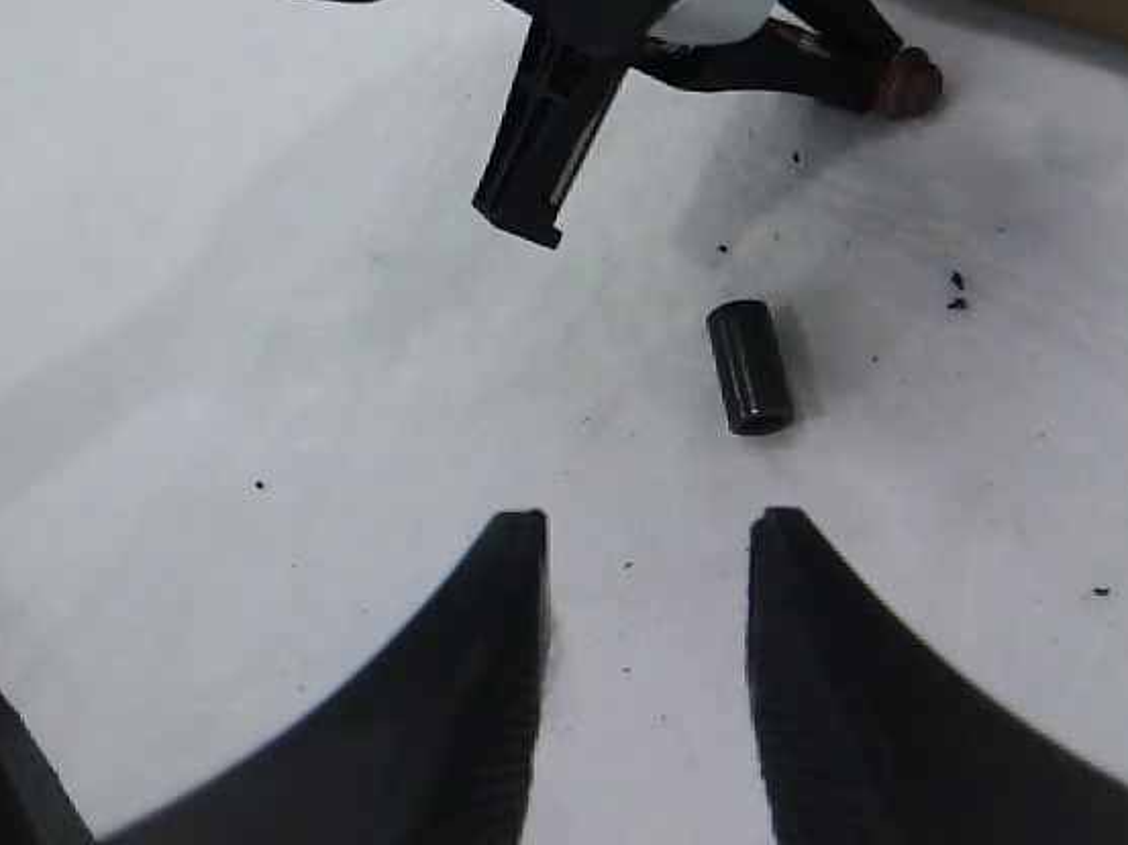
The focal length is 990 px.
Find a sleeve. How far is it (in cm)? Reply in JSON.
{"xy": [747, 368], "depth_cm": 26.6}
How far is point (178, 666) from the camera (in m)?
0.334
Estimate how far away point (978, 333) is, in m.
0.252
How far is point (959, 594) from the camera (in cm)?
23.3
